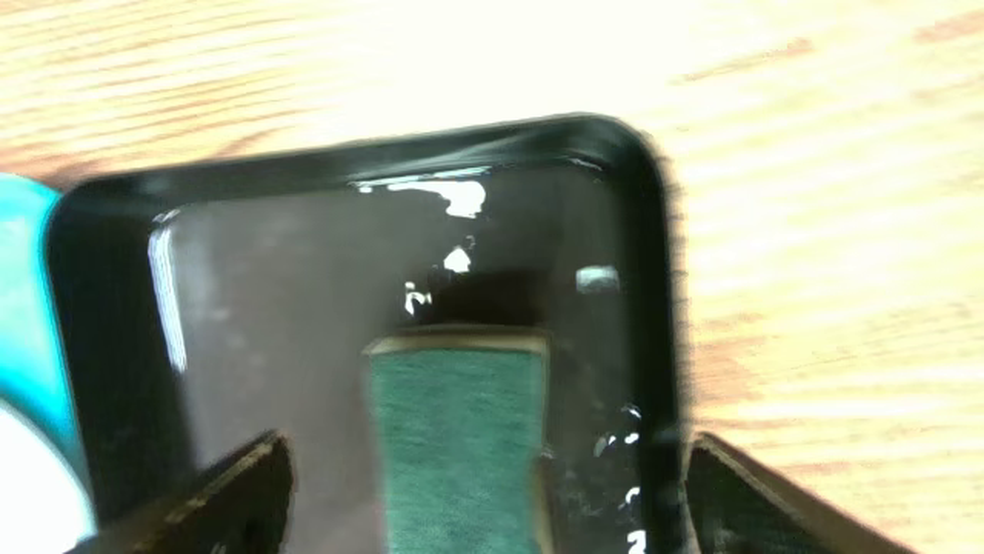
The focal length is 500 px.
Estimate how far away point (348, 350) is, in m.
0.187
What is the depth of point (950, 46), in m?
0.161
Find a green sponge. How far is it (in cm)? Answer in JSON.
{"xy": [458, 379], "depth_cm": 15.4}
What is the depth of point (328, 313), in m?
0.185
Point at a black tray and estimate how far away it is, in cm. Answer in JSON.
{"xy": [237, 268], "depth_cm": 18.6}
